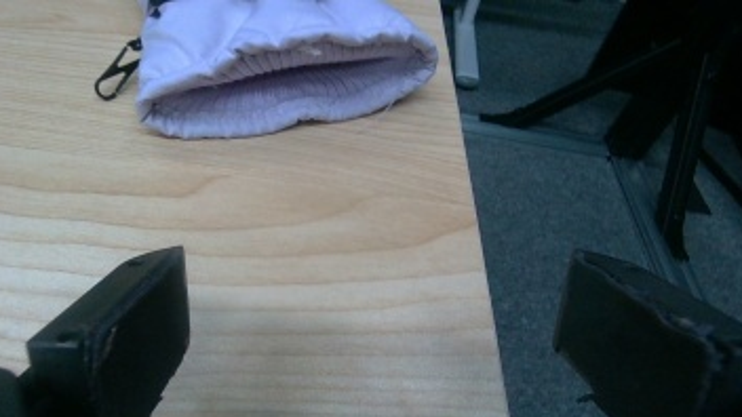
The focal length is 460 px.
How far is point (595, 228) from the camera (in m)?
1.064
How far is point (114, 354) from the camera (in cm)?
6.6
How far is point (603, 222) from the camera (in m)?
1.081
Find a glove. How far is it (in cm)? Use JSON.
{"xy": [256, 66], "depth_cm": 15.8}
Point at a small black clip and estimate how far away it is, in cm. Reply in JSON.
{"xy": [104, 76], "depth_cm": 18.8}
